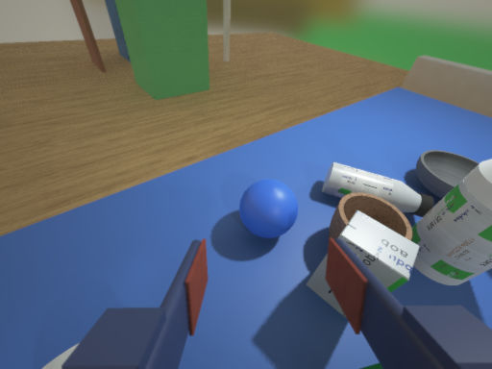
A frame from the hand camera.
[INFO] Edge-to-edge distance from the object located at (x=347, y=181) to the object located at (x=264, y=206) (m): 0.07
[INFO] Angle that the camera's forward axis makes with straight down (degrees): 47
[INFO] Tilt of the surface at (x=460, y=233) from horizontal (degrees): 90
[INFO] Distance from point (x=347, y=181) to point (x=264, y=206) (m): 0.14
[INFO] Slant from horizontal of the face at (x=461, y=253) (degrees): 90
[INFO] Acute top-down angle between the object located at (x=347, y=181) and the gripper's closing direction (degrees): 22
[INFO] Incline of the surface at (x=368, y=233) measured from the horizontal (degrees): 0
